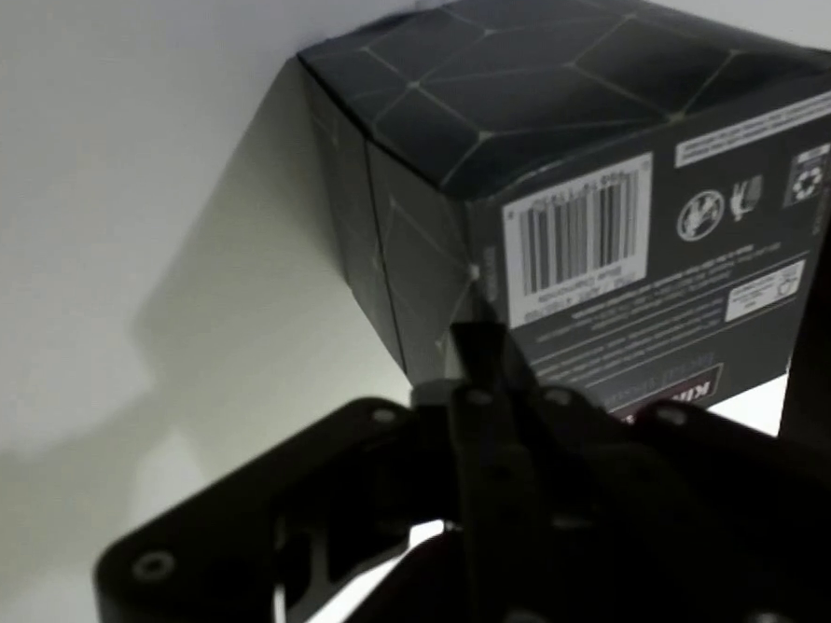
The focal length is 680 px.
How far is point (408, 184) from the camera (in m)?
0.183
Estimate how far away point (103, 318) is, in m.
0.278
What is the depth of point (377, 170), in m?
0.204
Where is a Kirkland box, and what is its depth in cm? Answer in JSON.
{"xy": [583, 143], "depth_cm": 16.5}
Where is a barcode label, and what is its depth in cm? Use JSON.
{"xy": [574, 227], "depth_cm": 17.1}
